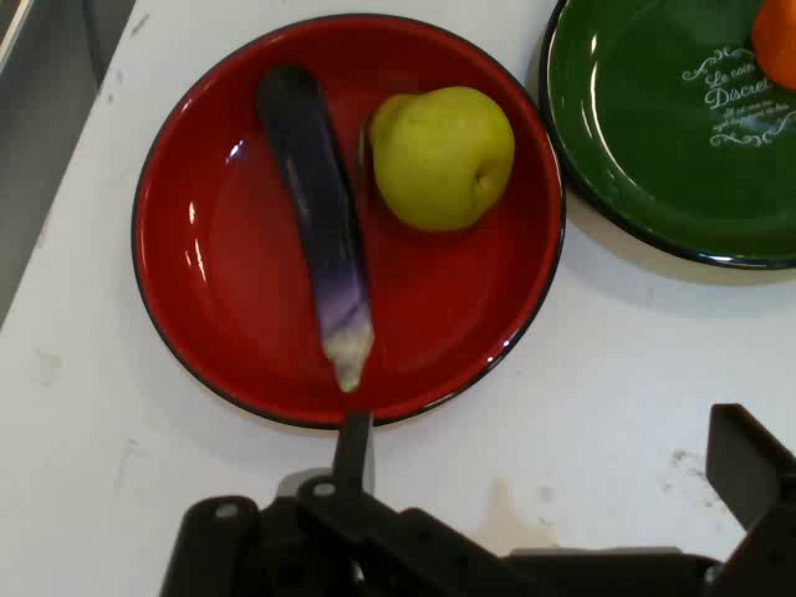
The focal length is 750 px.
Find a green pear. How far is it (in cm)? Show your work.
Pixel: (443, 156)
Endpoints: (373, 172), (514, 147)
Size in pixels = √((514 - 373)² + (172 - 147)²) = 143 px
Actual size ≈ 7.6 cm
Distance from the camera = focal length × actual size / size in pixels = 750 × 7.6 / 143 = 39.9 cm
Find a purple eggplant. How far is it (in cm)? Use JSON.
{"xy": [316, 223], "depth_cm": 41.4}
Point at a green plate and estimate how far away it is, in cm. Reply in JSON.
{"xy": [647, 138], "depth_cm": 43.4}
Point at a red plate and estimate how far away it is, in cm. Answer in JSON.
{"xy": [223, 311], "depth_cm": 44.3}
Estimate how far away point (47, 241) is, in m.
0.475
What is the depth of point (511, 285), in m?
0.415
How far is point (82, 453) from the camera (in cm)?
43.8
